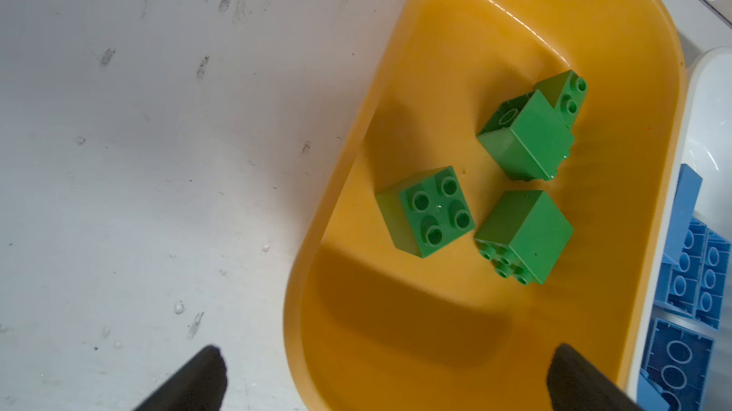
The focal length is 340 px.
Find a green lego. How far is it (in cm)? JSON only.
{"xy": [521, 238], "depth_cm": 18.4}
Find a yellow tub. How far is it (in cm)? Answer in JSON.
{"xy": [421, 342], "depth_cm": 19.4}
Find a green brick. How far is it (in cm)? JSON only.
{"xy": [524, 136], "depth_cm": 19.0}
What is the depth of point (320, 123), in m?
0.188
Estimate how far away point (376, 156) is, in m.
0.194
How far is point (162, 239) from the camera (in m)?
0.159
